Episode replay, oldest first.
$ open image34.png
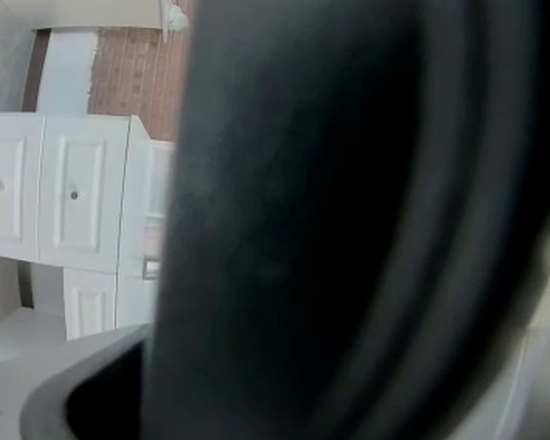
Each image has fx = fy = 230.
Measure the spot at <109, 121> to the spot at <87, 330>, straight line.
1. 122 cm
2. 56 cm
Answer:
2
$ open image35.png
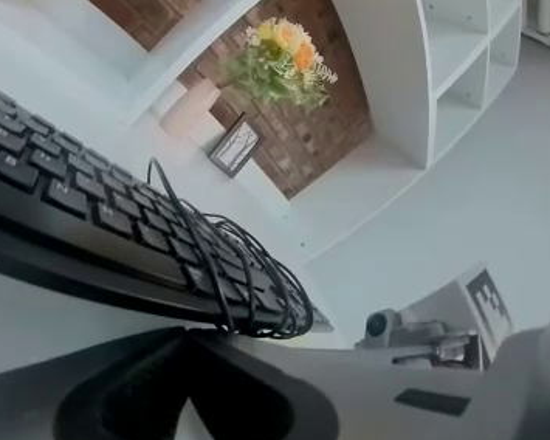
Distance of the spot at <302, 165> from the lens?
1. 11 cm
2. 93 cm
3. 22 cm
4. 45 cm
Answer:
2
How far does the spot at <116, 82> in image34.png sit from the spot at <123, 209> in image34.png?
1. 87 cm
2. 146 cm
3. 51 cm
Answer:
1
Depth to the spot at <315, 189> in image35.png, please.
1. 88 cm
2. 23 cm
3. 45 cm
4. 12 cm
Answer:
1
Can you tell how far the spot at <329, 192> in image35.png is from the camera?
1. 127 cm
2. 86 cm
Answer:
2
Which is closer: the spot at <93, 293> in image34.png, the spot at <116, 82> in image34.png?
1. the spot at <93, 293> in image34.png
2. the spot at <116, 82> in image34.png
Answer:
1
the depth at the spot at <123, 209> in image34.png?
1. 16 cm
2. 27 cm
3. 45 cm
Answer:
3
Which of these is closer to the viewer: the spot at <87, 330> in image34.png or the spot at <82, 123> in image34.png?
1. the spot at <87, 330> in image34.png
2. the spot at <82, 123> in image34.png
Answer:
2
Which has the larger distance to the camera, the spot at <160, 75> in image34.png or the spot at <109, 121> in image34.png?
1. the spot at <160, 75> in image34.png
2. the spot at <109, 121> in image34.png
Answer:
1
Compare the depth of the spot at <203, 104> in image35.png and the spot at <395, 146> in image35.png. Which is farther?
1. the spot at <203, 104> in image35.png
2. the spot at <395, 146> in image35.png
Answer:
2
